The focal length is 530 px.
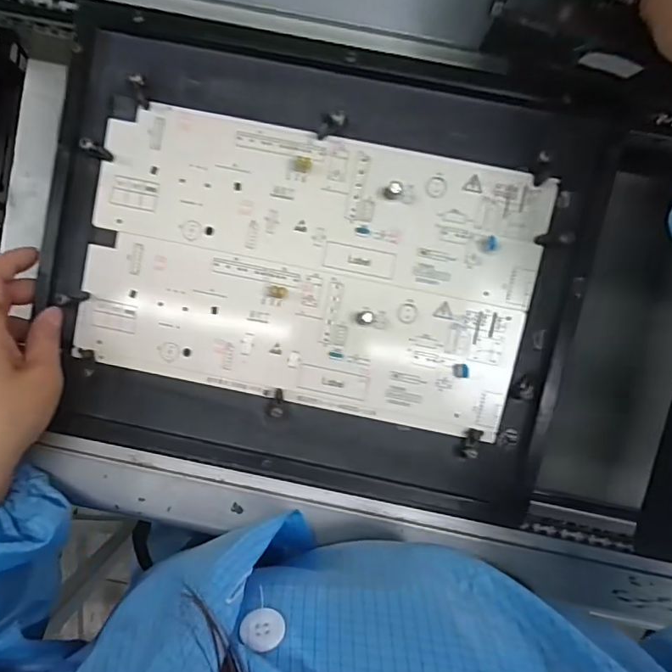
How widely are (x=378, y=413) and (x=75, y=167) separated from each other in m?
0.258

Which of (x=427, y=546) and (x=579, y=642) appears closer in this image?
(x=579, y=642)

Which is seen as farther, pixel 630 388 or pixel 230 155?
pixel 630 388

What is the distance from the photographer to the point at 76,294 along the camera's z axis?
0.347 metres

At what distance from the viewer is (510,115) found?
38.1 centimetres

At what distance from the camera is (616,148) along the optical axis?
0.369 meters

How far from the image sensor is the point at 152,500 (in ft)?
1.113

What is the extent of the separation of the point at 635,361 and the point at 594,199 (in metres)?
0.174

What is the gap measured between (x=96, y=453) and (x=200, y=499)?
0.079 metres

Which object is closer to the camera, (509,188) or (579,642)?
(579,642)

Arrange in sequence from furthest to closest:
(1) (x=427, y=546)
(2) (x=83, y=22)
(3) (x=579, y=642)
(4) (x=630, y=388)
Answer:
(4) (x=630, y=388), (2) (x=83, y=22), (1) (x=427, y=546), (3) (x=579, y=642)

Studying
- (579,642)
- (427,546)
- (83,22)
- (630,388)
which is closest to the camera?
(579,642)

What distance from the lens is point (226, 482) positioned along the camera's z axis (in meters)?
0.349

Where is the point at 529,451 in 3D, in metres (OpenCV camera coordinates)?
(0.127, 0.079, 0.360)

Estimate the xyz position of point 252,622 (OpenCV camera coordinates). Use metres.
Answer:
(-0.037, 0.128, 0.219)

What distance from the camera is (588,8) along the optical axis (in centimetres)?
35.6

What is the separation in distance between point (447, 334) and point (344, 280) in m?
0.078

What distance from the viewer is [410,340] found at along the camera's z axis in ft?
1.194

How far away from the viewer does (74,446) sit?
0.336m

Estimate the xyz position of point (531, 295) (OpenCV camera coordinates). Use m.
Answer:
(0.125, -0.024, 0.368)

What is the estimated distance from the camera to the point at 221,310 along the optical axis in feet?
1.169

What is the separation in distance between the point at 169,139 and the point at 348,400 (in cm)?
20.9

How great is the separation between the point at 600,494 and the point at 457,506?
18.4 cm
